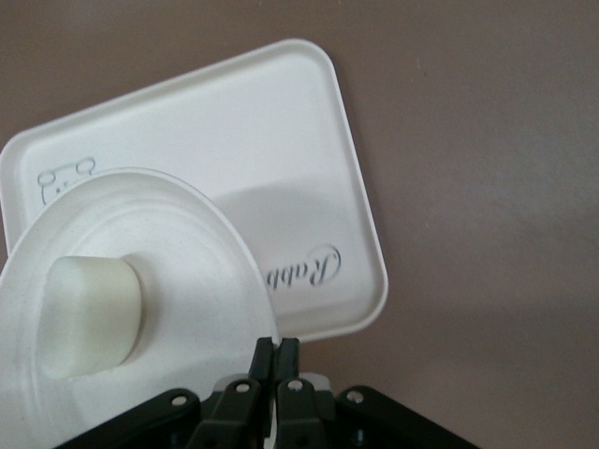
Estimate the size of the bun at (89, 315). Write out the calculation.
Real size: about 5.7 cm
Edge pixels: (87, 374), (92, 257)
Size in pixels = sqrt((92 - 87)^2 + (374 - 257)^2) = 117 px
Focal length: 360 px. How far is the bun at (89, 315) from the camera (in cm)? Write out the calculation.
Depth = focal length * real size / size in pixels = 360 * 5.7 / 117 = 17.5 cm
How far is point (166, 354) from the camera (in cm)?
19.4
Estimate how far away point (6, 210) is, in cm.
31.8
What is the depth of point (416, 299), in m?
0.251
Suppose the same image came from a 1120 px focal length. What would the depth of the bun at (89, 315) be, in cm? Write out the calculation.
Depth = focal length * real size / size in pixels = 1120 * 5.7 / 117 = 54.6 cm
